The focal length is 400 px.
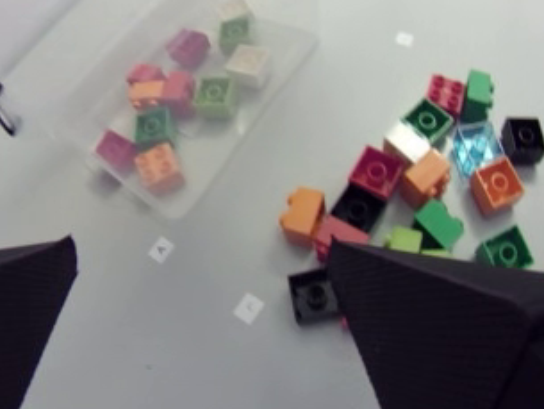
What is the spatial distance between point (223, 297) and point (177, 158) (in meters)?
0.10

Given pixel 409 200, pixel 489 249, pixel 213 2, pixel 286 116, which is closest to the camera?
pixel 213 2

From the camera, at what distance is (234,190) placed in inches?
12.60

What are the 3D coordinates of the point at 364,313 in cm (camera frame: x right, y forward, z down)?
(2.3, 9.6, 2.7)

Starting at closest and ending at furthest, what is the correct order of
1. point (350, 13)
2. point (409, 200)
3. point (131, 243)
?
point (409, 200) → point (131, 243) → point (350, 13)

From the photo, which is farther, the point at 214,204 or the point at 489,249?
the point at 214,204

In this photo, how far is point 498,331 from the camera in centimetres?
5.2

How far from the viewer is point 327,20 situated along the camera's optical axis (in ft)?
1.26

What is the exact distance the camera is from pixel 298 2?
29.6 centimetres

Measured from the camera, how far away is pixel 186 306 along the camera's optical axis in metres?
0.28

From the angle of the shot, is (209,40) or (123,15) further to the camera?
(123,15)

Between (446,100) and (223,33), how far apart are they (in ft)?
0.61

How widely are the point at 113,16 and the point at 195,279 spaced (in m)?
0.24

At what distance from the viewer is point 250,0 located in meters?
0.24

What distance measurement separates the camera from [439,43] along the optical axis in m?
0.35

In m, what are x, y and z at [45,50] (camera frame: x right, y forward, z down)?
(-0.184, 0.276, -0.124)

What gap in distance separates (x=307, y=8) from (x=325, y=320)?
0.25 m

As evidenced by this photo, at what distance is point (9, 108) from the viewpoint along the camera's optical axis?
155 mm

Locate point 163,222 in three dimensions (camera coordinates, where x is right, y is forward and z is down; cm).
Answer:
(-8.7, 31.7, 1.5)

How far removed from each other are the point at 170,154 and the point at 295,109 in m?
0.13

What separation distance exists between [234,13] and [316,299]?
0.616ft

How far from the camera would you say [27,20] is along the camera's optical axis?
0.25m

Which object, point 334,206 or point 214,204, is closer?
point 334,206
